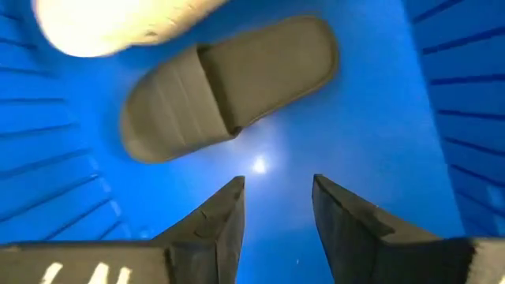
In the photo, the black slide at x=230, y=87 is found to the left of the gripper.
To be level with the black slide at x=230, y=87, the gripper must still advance 16.3 cm.
